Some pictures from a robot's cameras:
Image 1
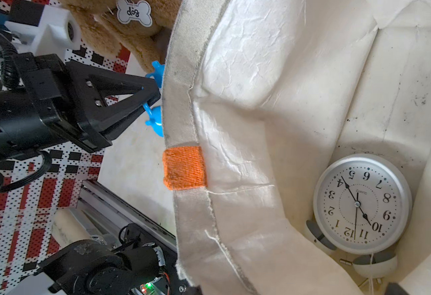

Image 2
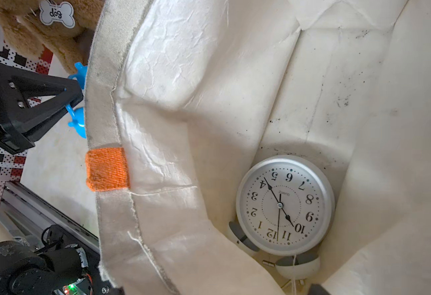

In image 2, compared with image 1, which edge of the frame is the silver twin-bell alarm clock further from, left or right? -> right
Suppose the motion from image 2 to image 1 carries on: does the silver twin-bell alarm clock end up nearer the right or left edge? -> right
